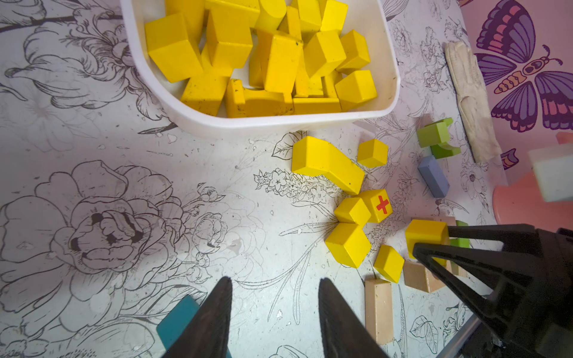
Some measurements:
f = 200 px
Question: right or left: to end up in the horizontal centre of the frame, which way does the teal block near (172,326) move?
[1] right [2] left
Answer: [1]

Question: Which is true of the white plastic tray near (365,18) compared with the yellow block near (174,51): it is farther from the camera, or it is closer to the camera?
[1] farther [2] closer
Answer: [1]

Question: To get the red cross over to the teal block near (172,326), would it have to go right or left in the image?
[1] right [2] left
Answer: [2]

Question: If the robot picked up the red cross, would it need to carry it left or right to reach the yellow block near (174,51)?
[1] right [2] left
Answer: [2]

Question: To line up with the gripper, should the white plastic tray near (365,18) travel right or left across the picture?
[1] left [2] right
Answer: [1]

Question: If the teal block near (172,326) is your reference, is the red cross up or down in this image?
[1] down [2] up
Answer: [2]

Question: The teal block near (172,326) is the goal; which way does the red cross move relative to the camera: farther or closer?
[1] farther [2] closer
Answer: [2]

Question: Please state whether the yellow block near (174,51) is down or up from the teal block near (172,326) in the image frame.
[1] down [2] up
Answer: [2]

